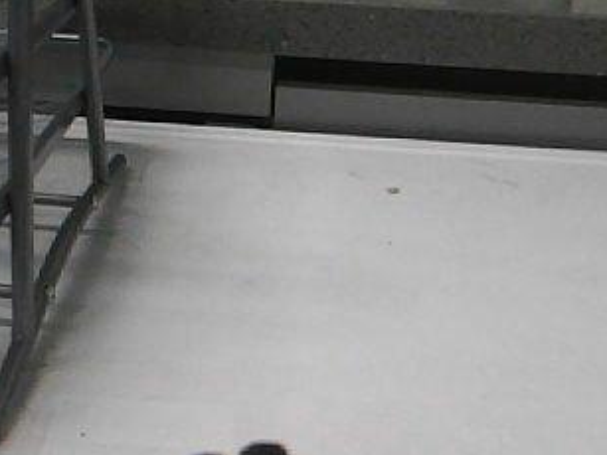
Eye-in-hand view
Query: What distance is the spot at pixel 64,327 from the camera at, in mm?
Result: 456
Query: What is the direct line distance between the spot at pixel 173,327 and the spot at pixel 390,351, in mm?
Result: 104
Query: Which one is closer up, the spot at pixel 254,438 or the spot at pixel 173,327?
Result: spot at pixel 254,438
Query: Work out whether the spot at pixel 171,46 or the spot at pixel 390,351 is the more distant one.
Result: spot at pixel 171,46
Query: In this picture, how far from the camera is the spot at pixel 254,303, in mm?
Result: 488
